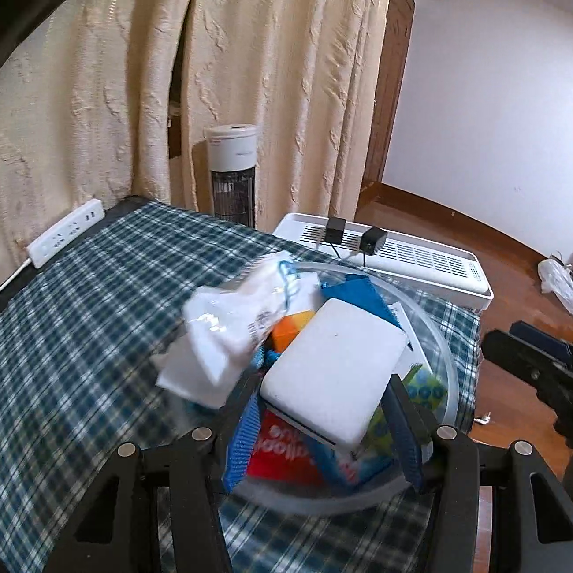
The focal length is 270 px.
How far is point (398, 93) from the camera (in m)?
1.715
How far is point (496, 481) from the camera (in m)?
0.059
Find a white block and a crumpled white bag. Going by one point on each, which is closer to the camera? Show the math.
White block: pixel (337, 374), depth ≈ 10.6 cm
Crumpled white bag: pixel (223, 326), depth ≈ 13.9 cm
Depths: 10.6 < 13.9
Closer to the camera: white block
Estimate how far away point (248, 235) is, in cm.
36.3
